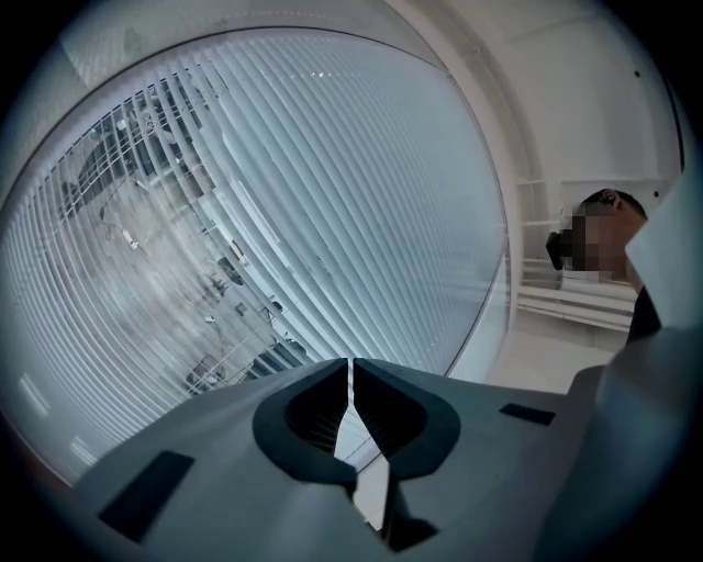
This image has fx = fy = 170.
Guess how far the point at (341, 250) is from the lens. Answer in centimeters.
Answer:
20.3 cm
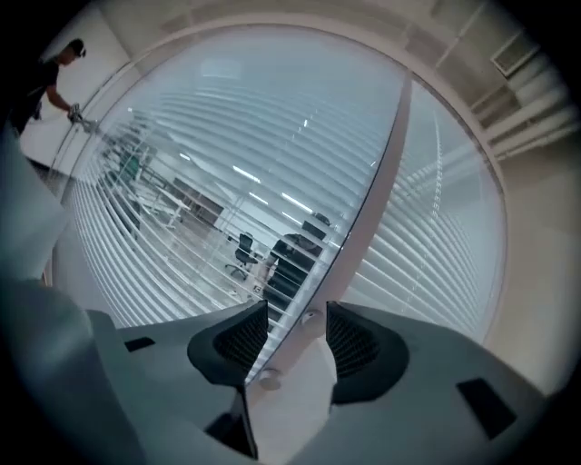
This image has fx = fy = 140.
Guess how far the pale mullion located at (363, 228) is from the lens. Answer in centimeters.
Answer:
15.9 cm
